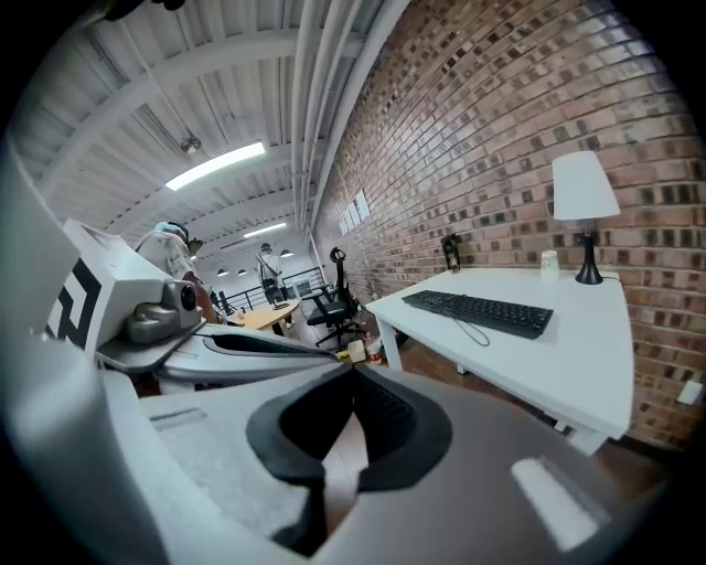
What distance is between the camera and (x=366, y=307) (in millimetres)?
737

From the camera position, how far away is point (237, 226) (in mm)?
4134

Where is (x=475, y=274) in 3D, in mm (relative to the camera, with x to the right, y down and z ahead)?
(567, -31, 673)

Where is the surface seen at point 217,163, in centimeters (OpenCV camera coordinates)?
(-147.7, -127.4, 128.0)

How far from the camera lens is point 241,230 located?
431.2 cm

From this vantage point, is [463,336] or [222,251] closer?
[463,336]

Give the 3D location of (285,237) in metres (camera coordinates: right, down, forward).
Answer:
(-2.040, -1.284, 4.661)

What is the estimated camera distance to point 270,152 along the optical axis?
196.3 centimetres

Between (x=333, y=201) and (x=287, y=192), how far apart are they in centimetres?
176.0

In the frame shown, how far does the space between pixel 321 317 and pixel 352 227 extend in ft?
4.219

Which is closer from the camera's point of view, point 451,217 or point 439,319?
point 439,319

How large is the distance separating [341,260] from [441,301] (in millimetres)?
1464

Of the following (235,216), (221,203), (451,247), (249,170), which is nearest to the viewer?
(451,247)

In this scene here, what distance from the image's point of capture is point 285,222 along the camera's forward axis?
4579 mm

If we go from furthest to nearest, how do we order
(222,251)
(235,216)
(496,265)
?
1. (222,251)
2. (235,216)
3. (496,265)

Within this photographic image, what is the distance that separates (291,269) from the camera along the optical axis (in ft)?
15.752

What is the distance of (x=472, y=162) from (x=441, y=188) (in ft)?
0.759

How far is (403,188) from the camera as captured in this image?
3.561 ft

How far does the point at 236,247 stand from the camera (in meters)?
4.326

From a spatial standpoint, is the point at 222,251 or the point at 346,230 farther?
the point at 222,251

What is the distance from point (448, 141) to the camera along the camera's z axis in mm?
629

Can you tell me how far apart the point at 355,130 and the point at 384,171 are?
2.117 feet

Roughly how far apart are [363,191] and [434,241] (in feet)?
3.347
